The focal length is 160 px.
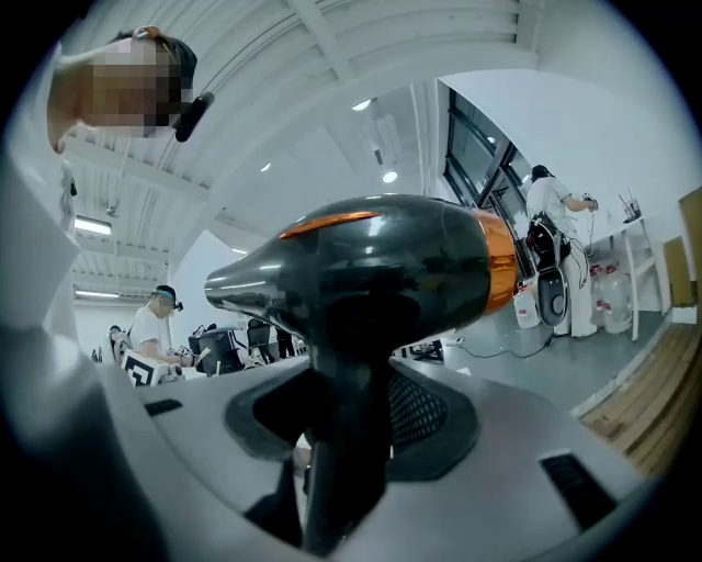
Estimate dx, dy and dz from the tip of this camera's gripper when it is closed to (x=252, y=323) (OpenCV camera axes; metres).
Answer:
(-1.623, 0.760, 2.319)

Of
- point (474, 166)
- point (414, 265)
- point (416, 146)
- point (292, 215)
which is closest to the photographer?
point (414, 265)

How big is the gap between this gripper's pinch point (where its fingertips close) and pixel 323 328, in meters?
0.04

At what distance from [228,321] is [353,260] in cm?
422.8

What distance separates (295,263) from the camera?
7.6 cm

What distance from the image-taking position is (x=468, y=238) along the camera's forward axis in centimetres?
6.8

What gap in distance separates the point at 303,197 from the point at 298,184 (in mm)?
653

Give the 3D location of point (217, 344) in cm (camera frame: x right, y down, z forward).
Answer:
(-193.6, 101.5, 188.5)

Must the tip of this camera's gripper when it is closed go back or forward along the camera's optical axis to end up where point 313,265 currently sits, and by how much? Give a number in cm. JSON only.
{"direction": "back", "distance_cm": 3.3}

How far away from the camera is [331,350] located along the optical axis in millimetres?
77

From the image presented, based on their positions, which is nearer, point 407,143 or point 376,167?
point 407,143

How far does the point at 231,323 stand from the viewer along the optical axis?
3.16 m

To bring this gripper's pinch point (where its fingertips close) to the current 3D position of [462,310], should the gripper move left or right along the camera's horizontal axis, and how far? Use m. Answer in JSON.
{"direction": "right", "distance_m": 0.064}

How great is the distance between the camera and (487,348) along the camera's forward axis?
1.47m

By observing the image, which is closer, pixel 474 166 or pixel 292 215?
pixel 474 166

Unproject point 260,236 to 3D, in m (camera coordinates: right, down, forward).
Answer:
(-4.483, -1.885, 7.418)

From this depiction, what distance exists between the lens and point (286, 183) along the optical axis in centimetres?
522.5

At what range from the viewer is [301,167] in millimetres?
4793

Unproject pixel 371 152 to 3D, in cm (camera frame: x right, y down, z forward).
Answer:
(61.3, -366.2, 420.3)

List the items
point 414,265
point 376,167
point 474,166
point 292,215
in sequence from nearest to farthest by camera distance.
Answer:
point 414,265
point 474,166
point 376,167
point 292,215

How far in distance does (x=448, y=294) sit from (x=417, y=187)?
26.192ft

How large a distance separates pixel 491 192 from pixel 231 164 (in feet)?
15.79

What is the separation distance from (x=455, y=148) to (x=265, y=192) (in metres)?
6.42

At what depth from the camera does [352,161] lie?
16.838 ft

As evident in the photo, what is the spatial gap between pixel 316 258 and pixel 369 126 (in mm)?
5523

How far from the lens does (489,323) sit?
87.12 inches

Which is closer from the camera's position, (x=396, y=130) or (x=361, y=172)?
(x=396, y=130)
